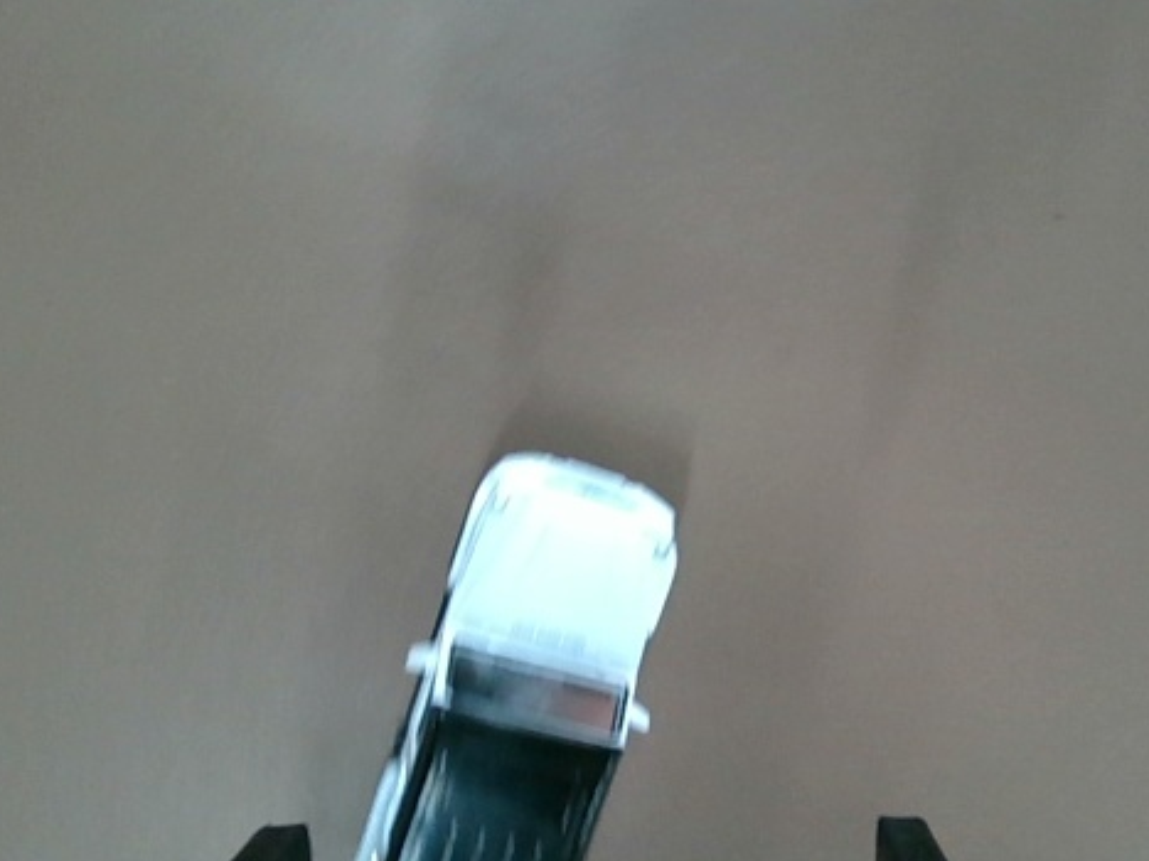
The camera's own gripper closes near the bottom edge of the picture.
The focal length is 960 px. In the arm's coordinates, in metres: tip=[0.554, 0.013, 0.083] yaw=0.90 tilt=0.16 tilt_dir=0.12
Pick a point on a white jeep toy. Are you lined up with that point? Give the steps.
White jeep toy: pixel (527, 729)
Spot straight below the gripper: (586, 712)
Offset right in the image ~ -0.013 m
Offset up in the image ~ -0.001 m
Image right, in the arm's axes = (cos(yaw), sin(yaw)) = (cos(0.90), sin(0.90)) = (0.622, 0.783)
Image up, in the arm's axes = (-sin(yaw), cos(yaw)) = (-0.783, 0.622)
Move = offset right * image right + offset up * image up = -0.013 * (0.622, 0.783) + (-0.001) * (-0.783, 0.622) = (-0.007, -0.011) m
Goal = tip + move = (0.554, 0.013) + (-0.007, -0.011) = (0.547, 0.002) m
Distance to move = sqrt((-0.007)**2 + (-0.011)**2) = 0.013 m
Lined up (within 0.02 m)? 0.013 < 0.02, so yes
